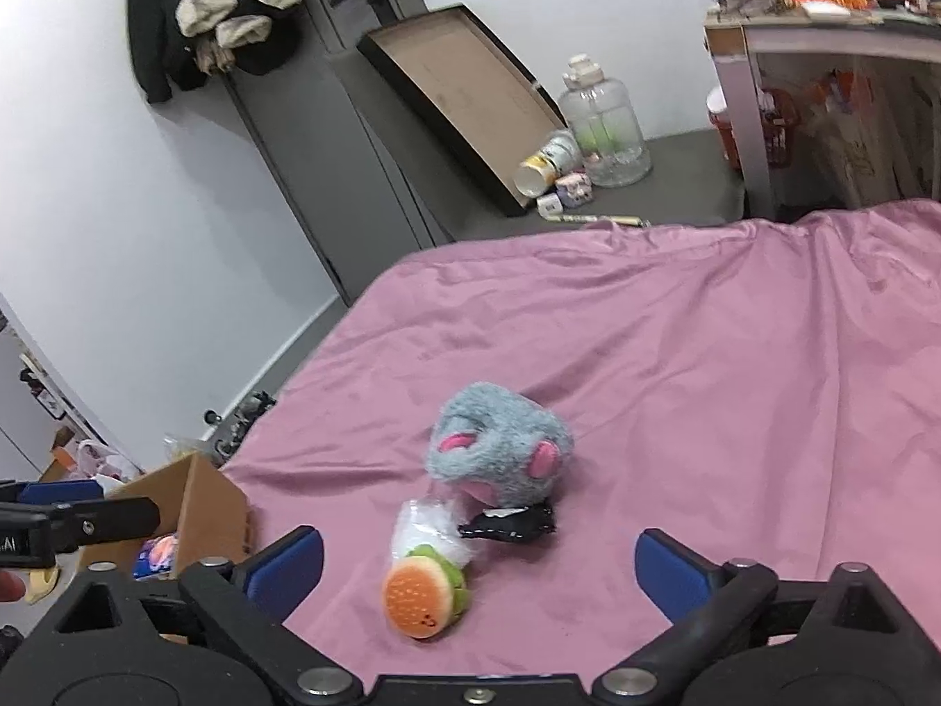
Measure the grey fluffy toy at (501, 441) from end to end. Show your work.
True size: about 7.3 cm
Endpoints: (473, 495), (524, 397)
Size in the image = sqrt((524 - 473)^2 + (495 - 397)^2) = 110 px
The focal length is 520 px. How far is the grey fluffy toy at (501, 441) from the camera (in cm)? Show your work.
Depth = focal length * true size / size in the image = 520 * 7.3 / 110 = 34.5 cm
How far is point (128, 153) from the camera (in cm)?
107.5
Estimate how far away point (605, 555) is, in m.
0.298
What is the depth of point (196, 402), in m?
1.397
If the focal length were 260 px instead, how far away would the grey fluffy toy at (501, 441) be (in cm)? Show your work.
Depth = focal length * true size / size in the image = 260 * 7.3 / 110 = 17.3 cm
